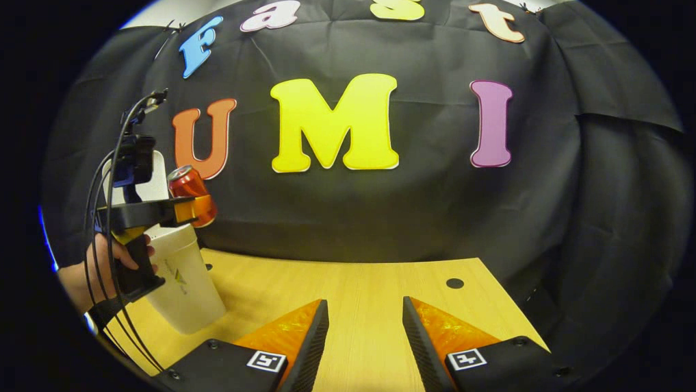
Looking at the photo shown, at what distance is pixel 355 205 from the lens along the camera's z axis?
59.4 centimetres

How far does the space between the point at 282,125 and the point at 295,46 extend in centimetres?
28.3

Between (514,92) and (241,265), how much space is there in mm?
1107

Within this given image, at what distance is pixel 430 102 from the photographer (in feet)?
1.579

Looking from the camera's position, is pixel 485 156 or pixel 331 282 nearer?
pixel 485 156

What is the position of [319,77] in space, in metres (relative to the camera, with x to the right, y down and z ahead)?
(-0.082, -0.350, 0.491)

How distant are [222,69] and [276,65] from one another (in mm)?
210

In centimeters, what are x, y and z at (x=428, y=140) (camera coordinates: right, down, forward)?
(19.9, -16.2, 51.0)

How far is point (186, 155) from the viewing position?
0.583 metres

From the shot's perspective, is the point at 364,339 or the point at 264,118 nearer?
the point at 364,339

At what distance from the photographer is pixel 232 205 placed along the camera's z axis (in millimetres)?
635

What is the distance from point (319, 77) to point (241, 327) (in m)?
0.742

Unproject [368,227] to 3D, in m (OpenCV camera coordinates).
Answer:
(0.059, 0.102, 0.621)

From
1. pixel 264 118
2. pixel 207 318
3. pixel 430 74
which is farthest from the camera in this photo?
pixel 264 118

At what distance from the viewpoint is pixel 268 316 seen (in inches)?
17.69

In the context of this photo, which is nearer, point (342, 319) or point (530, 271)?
point (342, 319)

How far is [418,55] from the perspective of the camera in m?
0.452

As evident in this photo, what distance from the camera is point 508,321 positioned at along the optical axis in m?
0.338

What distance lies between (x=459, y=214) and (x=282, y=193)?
1.691 ft

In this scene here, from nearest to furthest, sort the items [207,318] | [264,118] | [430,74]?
[207,318] → [430,74] → [264,118]

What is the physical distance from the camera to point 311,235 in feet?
2.139

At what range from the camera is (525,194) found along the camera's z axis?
0.516 m

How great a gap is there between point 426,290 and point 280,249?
0.483 metres
